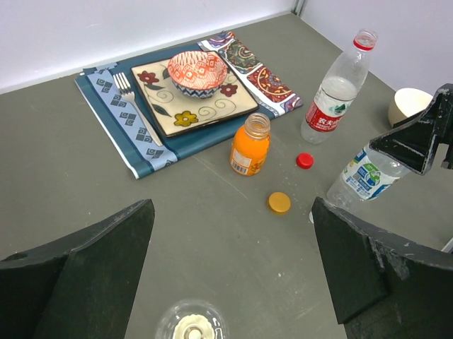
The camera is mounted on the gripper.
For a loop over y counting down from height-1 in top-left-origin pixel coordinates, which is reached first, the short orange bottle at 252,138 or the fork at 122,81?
the short orange bottle
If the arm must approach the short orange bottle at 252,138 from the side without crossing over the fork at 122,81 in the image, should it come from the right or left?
right
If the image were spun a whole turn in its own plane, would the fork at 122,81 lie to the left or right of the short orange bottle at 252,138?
left
